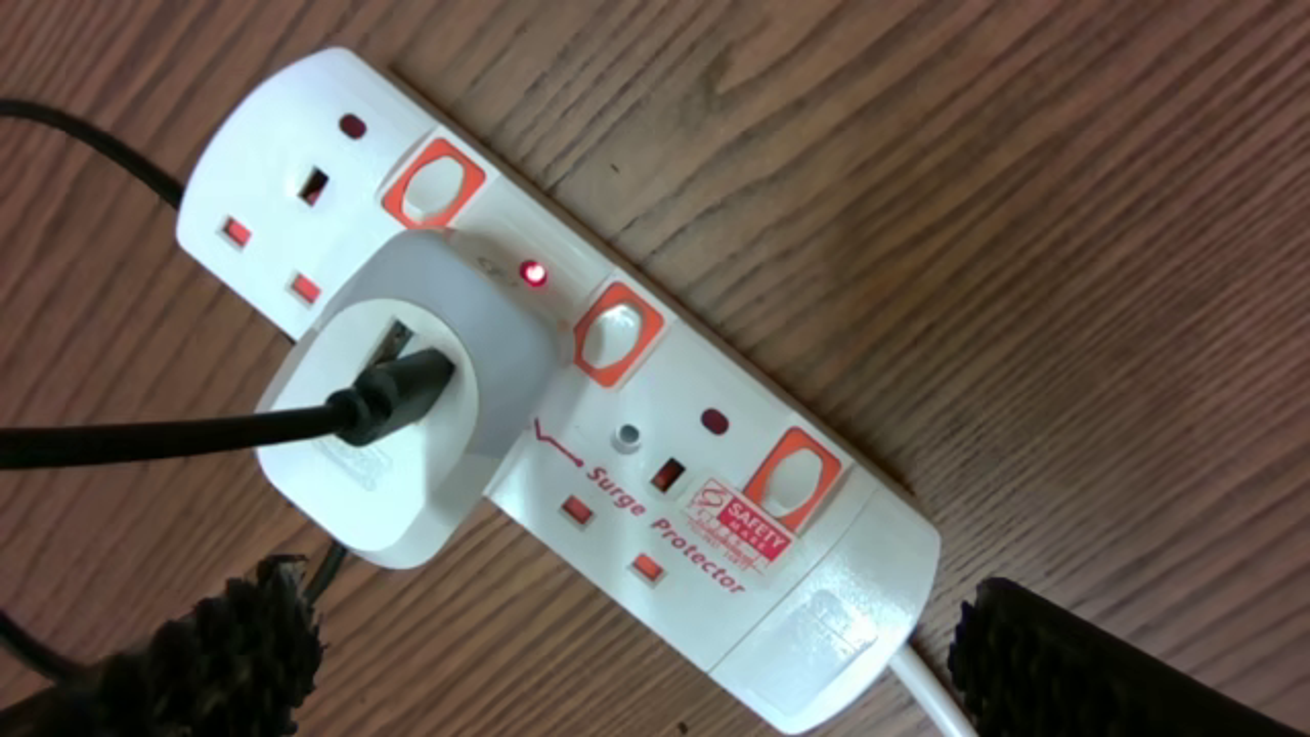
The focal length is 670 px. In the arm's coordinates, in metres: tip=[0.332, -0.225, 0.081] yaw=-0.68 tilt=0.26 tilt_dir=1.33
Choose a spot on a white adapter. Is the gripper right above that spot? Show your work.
White adapter: pixel (422, 486)
Where the gripper would land: (680, 465)
Gap right in the picture ≈ -0.048 m
Gap up in the picture ≈ 0.005 m, ignoring height (the point only appears below the landing spot because of the viewpoint)
Picture right, in the arm's axes = (cos(yaw), sin(yaw)) = (cos(-0.68), sin(-0.68)) = (0.778, -0.629)
Picture up, in the arm's axes = (-sin(yaw), cos(yaw)) = (0.629, 0.778)
Move = gap right × picture right + gap up × picture up = -0.048 × (0.778, -0.629) + 0.005 × (0.629, 0.778) = (-0.034, 0.034) m
Goal = tip + move = (0.332, -0.225) + (-0.034, 0.034) = (0.298, -0.191) m
Distance to move = √((-0.034)² + 0.034²) = 0.048 m
Lined up (within 0.02 m)? 0.048 ≥ 0.02, so no
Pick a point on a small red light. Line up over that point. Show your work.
Small red light: pixel (533, 271)
Where the gripper would land: (680, 465)
Gap right in the picture ≈ -0.035 m
Gap up in the picture ≈ 0.045 m
Picture right, in the arm's axes = (cos(yaw), sin(yaw)) = (cos(-0.68), sin(-0.68)) = (0.778, -0.629)
Picture up, in the arm's axes = (-sin(yaw), cos(yaw)) = (0.629, 0.778)
Move = gap right × picture right + gap up × picture up = -0.035 × (0.778, -0.629) + 0.045 × (0.629, 0.778) = (0.001, 0.057) m
Goal = tip + move = (0.332, -0.225) + (0.001, 0.057) = (0.333, -0.168) m
Distance to move = √(0.001² + 0.057²) = 0.057 m
Lined up before moving (within 0.02 m)? 0.057 ≥ 0.02, so no
